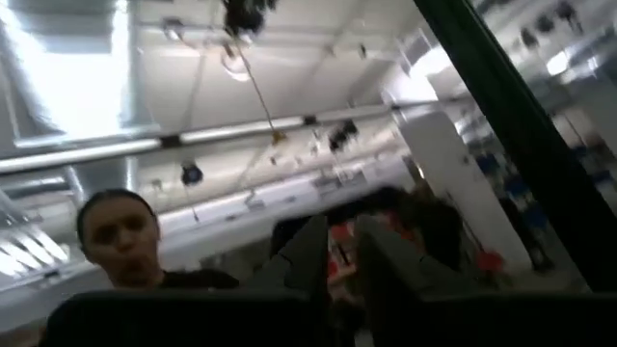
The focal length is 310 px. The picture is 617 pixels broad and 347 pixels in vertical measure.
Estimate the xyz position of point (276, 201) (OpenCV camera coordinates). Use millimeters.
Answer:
(-486, 361, 4218)

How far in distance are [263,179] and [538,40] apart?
140.65 inches

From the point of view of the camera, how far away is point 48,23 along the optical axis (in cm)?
168.8

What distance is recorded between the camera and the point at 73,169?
2619 millimetres

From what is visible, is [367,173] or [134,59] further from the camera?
[367,173]

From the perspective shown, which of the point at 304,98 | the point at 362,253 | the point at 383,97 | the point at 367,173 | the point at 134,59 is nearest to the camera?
the point at 362,253

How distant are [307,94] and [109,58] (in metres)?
1.731

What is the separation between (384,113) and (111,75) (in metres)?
2.753

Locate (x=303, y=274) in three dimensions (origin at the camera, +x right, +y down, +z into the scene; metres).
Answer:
(-0.002, 0.021, 0.065)

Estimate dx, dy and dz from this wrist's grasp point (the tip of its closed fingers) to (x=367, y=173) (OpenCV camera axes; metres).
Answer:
(0.756, -0.048, 4.222)

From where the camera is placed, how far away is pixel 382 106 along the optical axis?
365.2 centimetres

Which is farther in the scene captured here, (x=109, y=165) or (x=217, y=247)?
(x=217, y=247)

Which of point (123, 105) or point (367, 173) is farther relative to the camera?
point (367, 173)

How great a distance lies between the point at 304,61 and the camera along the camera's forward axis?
2.824m

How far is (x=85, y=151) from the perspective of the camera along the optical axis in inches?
96.04

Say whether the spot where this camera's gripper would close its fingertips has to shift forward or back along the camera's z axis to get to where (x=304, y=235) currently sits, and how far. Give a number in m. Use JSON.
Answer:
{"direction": "back", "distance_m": 0.023}

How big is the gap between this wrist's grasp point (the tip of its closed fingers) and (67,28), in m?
2.307

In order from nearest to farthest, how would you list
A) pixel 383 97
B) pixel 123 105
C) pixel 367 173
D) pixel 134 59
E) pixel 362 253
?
1. pixel 362 253
2. pixel 134 59
3. pixel 123 105
4. pixel 383 97
5. pixel 367 173

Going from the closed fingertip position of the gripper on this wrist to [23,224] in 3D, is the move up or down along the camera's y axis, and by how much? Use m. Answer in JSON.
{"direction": "down", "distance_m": 0.432}

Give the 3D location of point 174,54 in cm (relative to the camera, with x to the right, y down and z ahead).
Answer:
(-97.3, -85.5, 219.8)

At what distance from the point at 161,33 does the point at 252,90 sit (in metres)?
0.892

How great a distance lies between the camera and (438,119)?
332.0 cm

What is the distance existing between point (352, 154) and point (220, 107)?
211.6 centimetres

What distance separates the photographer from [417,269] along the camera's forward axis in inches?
2.62

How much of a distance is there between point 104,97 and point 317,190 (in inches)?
107.39

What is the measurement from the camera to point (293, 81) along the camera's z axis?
2.962 m

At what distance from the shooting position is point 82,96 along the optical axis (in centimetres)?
209.6
